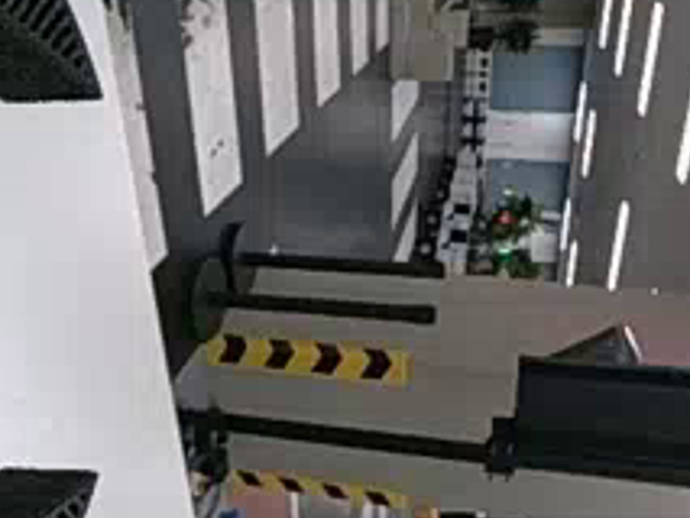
More than 9.2 m between the camera and point column 348, row 101?
a) Yes
b) No

b

If I'm looking through this camera, how far away is point column 445, row 419?
a) 2.7 m
b) 0.9 m
c) 1.3 m
d) 1.8 m

a

Tell me whether point column 260, row 89 is closer to the camera than point column 681, row 370.
a) No
b) Yes

a

Which is closest to the camera between point column 377, row 406 and point column 636, row 416?
a) point column 377, row 406
b) point column 636, row 416

b

